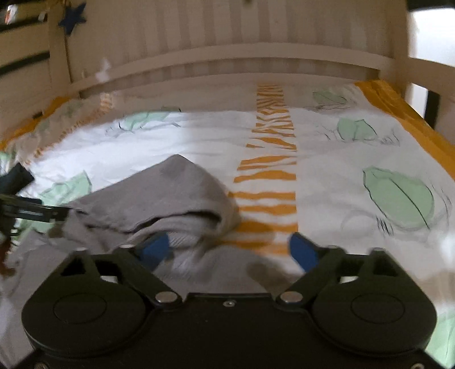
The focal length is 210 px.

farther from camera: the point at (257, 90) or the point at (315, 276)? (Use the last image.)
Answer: The point at (257, 90).
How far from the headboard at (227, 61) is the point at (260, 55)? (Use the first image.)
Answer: Approx. 14.9 cm.
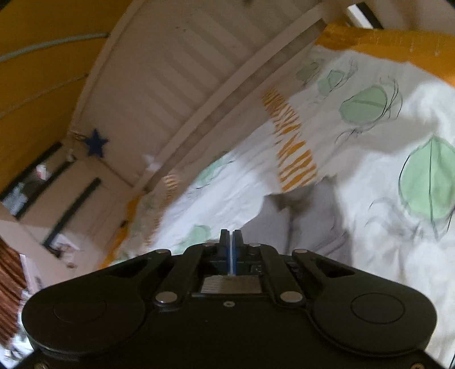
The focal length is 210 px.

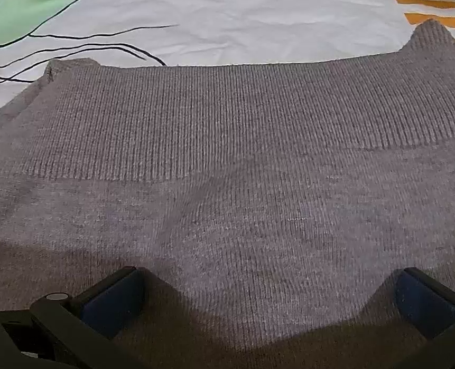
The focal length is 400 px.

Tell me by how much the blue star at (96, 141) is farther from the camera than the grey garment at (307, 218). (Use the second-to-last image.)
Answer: Approx. 105.1 cm.
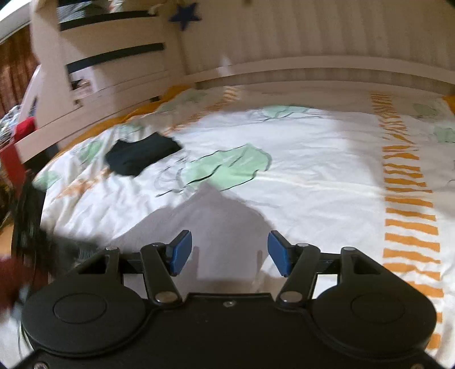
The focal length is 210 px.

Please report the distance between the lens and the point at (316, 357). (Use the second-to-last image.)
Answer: Approx. 11.8 cm.
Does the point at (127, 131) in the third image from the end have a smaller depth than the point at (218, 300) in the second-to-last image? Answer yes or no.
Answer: No.
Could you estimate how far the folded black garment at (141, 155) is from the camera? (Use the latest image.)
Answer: Approx. 62.7 cm.
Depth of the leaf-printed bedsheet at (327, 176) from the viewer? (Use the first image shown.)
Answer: Approx. 30.4 cm.
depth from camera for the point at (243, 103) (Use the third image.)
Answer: Approx. 19.4 cm.
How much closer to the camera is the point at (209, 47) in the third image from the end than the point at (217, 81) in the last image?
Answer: 33.4 cm.
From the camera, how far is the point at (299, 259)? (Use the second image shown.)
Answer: Approx. 8.2 cm.
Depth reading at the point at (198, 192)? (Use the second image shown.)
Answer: Approx. 87.9 cm.
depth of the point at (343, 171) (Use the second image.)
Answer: Approx. 31.8 cm.
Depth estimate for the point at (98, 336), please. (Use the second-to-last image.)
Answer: Approx. 8.1 cm.
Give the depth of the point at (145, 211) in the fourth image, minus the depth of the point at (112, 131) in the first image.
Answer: -19.9 cm.
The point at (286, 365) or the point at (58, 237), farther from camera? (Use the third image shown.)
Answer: The point at (58, 237).
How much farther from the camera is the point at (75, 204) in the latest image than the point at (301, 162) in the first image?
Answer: 15.1 cm.
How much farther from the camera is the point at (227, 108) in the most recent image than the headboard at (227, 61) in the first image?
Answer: 22.8 cm.
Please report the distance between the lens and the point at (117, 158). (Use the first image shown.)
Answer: Approx. 45.0 cm.
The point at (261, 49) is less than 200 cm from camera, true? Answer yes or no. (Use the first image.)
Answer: Yes.
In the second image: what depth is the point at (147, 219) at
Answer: Approx. 123.0 cm.
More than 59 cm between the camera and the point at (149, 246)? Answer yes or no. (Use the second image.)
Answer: Yes.
